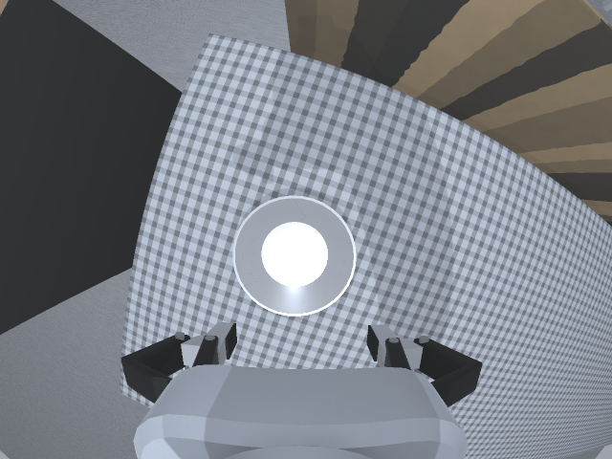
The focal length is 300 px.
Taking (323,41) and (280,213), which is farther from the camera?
(323,41)

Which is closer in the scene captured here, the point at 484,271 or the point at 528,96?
the point at 484,271

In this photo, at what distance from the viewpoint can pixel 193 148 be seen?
35.3 centimetres

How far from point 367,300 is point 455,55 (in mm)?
596

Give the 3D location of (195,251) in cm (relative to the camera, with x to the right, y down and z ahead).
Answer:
(-14.5, 2.9, 37.1)

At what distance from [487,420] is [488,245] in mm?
360

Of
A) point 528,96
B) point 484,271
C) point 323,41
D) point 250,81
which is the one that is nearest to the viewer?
point 250,81

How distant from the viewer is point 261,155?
0.354 m

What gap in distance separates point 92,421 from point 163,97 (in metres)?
2.174

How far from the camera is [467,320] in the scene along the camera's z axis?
38.4 cm

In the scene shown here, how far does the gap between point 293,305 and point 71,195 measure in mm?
558

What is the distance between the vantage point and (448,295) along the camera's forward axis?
37.8 cm

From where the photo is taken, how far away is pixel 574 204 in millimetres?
359

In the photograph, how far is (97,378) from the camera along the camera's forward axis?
134.9 centimetres

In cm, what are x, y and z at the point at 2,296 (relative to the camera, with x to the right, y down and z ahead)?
(-59.1, 13.1, 35.0)

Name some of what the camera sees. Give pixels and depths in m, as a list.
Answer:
- plate (294, 255): 0.367 m

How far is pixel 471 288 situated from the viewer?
37.7 cm

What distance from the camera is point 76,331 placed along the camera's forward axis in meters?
1.307
